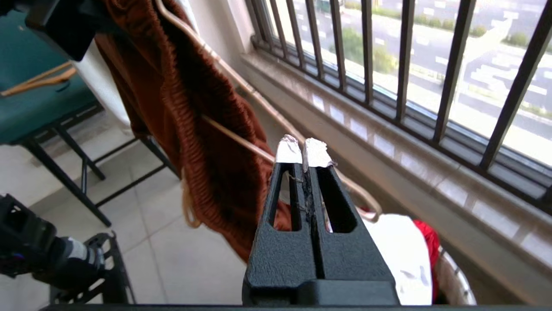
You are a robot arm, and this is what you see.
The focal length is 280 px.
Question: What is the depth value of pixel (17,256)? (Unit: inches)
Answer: 18 inches

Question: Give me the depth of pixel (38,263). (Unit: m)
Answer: 0.47 metres

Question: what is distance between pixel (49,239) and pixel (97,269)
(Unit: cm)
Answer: 12 centimetres

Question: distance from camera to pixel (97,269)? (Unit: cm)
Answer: 56 centimetres

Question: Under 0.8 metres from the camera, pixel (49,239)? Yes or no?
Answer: yes

